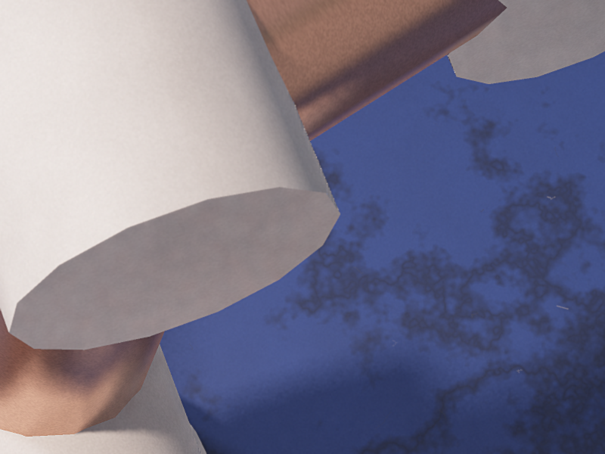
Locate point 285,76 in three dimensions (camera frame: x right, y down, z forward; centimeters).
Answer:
(-0.4, -3.2, 44.4)

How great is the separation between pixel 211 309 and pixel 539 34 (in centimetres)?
12.0

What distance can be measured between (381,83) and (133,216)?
0.094 m

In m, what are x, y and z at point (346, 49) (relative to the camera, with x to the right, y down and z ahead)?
(0.010, -0.039, 0.456)

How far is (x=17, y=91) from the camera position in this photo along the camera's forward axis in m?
0.415

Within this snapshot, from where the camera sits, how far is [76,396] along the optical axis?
0.531m

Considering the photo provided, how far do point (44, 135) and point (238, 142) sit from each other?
0.038 metres

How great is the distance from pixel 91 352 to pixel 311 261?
12.09 inches

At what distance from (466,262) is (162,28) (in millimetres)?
403

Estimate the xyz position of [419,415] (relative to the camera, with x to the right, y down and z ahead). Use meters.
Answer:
(0.044, 0.070, 0.785)

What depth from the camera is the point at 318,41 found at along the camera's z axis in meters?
0.450

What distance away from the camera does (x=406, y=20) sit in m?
0.469

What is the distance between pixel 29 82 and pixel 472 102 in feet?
1.419

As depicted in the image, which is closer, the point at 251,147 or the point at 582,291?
the point at 251,147

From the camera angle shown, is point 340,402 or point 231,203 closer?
point 231,203

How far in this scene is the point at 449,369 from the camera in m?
0.791

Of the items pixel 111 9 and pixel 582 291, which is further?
pixel 582 291

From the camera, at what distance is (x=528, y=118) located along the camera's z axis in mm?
827

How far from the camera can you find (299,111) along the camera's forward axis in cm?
45.1

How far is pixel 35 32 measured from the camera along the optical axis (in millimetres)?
416

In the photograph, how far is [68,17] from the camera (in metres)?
0.415
